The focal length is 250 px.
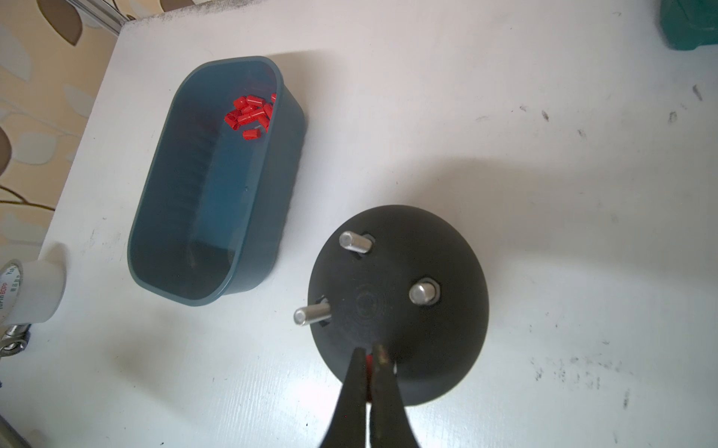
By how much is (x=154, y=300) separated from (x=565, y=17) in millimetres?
563

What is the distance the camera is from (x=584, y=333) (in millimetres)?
186

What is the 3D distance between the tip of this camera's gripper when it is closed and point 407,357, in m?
0.033

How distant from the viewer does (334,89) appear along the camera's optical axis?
12.21 inches

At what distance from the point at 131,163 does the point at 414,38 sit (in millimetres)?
485

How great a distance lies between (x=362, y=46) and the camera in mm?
309

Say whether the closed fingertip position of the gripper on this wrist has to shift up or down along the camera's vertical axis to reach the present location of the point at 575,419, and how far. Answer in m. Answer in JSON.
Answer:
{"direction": "down", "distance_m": 0.083}

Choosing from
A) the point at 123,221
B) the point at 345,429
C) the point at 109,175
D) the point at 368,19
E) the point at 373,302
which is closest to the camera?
the point at 345,429

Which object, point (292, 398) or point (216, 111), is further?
point (216, 111)

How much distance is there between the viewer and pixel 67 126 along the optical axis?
52.9 centimetres

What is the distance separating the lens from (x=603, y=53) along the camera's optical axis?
0.218 meters

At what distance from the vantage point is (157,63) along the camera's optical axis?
46.2cm

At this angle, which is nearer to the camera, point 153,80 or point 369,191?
point 369,191

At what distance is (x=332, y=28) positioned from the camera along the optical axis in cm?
33.2

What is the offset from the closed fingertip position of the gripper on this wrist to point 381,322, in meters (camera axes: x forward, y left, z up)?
(0.030, -0.007, 0.003)

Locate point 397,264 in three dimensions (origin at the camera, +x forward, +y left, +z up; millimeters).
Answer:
(130, -17, -21)

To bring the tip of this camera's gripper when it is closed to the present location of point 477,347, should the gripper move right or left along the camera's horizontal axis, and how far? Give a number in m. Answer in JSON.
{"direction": "right", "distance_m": 0.056}

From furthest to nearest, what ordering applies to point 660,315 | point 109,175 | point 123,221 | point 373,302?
point 109,175
point 123,221
point 660,315
point 373,302

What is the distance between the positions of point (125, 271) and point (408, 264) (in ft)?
1.500

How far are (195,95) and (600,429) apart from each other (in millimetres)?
490

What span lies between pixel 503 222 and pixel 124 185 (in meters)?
0.562

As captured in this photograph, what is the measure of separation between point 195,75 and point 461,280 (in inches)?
14.17

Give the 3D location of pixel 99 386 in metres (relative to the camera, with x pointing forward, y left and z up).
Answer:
(0.345, 0.365, -0.214)

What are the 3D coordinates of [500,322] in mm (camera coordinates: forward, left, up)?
(205, -111, -79)

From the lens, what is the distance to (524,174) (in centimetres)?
22.1

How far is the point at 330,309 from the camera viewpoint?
13.6 centimetres
